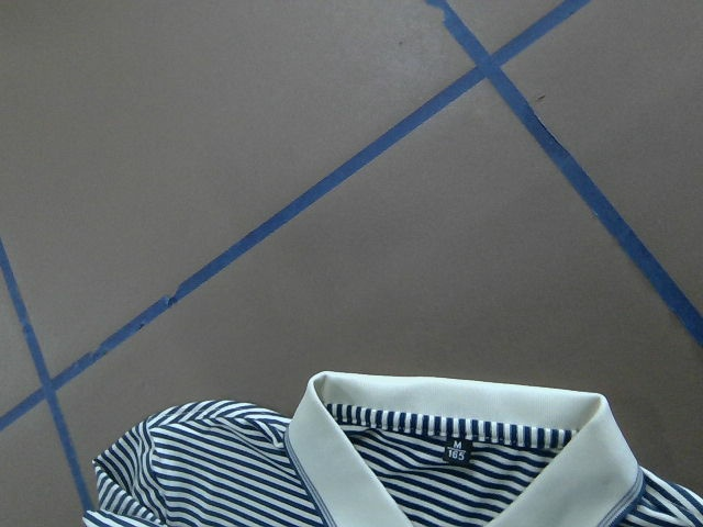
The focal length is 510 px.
For this image, determine the depth of the point at [167, 188]. [cm] Answer in a sentence. Answer: The camera depth at the point at [167, 188] is 38.3 cm.
I'm wondering how far the point at [167, 188] is from the point at [449, 497]. [cm] Answer in a sentence. Answer: Measured point to point, the point at [449, 497] and the point at [167, 188] are 28.6 cm apart.
Which is the far one, the point at [449, 497] or the point at [52, 493]? Answer in a sentence. Answer: Between the point at [449, 497] and the point at [52, 493], the greater distance from the camera belongs to the point at [52, 493].
From the camera, how far is the point at [235, 158]? [cm] Answer in a sentence. Answer: From where the picture was taken, the point at [235, 158] is about 36.7 cm away.
Nearer to camera: the point at [242, 226], or the point at [546, 492]? Answer in a sentence. Answer: The point at [242, 226] and the point at [546, 492] differ in depth, and the closer of them is the point at [546, 492].
Tell me how far into the scene the point at [218, 283] sits, measured from the camera. [cm] Answer in a sentence. Answer: Looking through the camera, the point at [218, 283] is about 35.3 cm away.
